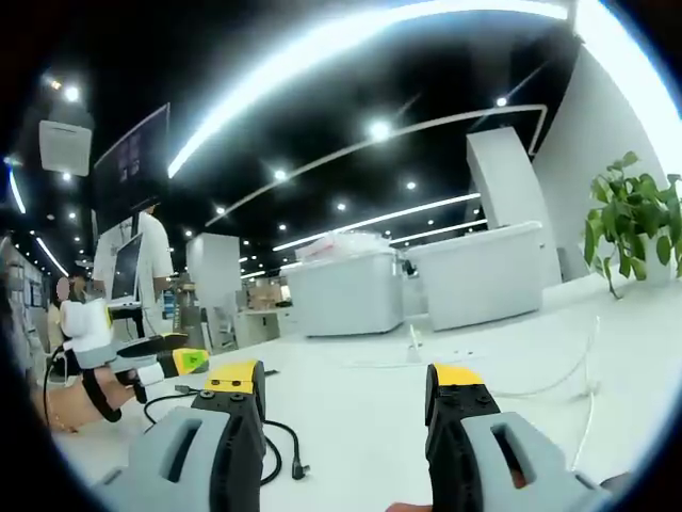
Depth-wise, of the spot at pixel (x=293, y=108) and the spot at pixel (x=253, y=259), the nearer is the spot at pixel (x=293, y=108).
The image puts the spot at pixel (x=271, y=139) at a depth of 2.60 meters.
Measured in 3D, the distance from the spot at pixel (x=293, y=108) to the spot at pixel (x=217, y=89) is 0.96 meters.
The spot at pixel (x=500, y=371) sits 0.24 meters from the camera.
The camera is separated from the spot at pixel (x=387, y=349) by 0.51 meters.
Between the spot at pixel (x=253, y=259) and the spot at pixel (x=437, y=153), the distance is 4.88 meters.
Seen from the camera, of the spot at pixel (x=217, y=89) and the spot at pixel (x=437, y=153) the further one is the spot at pixel (x=437, y=153).
